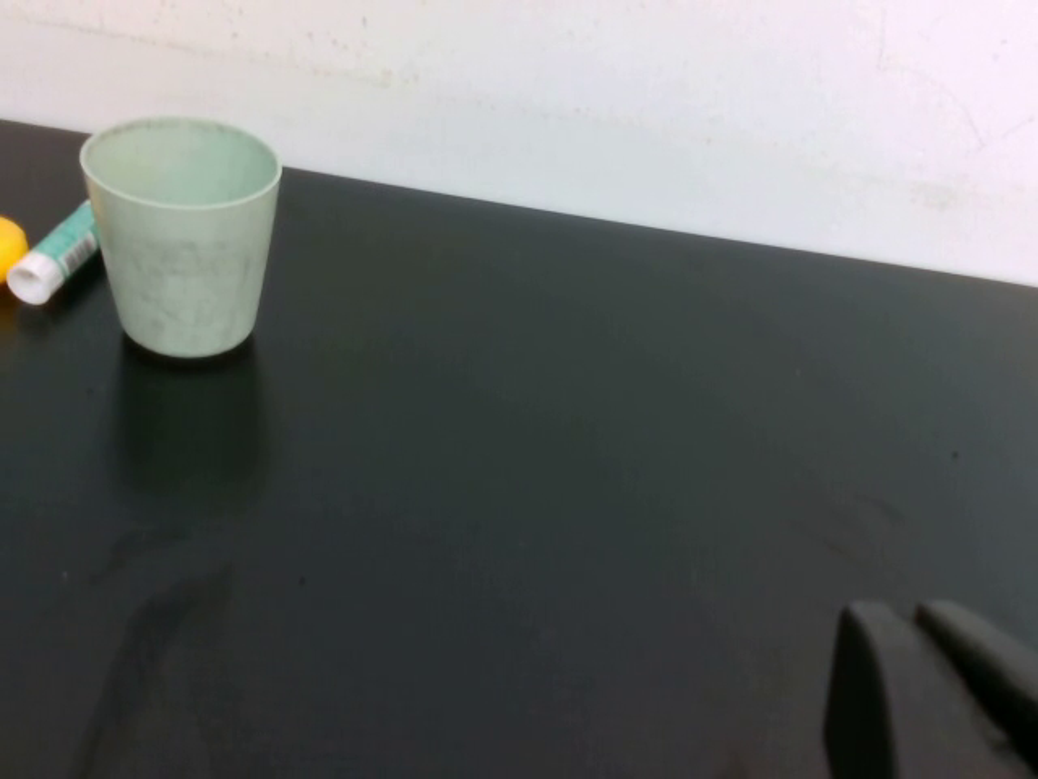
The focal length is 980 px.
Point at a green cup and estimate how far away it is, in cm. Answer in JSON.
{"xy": [182, 190], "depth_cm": 46.6}
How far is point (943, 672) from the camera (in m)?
0.10
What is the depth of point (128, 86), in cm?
59.9
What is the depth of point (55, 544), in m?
0.36
